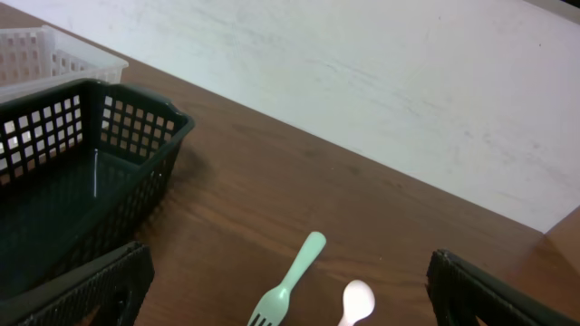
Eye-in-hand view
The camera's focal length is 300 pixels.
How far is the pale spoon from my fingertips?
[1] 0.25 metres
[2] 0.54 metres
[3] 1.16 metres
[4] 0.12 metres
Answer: 1
